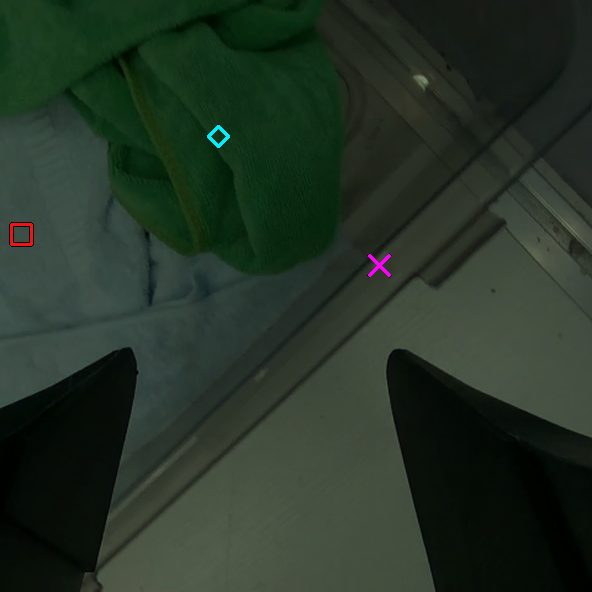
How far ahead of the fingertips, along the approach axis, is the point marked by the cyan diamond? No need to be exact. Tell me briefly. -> Something like 3 inches.
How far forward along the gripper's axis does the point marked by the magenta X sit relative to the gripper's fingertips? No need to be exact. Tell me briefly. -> Roughly 4 inches.
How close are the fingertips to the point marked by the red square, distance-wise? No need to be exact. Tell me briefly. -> Approximately 8 inches.
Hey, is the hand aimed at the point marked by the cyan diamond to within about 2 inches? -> Yes.
